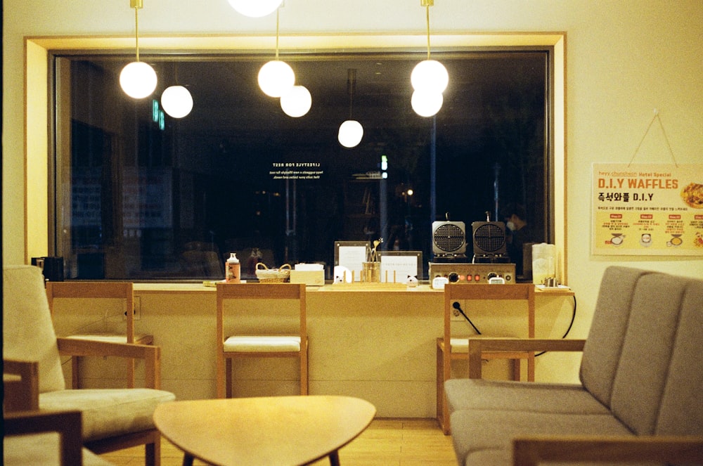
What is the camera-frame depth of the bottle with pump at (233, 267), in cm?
369.4
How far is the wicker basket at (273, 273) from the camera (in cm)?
372.7
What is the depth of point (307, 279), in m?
3.72
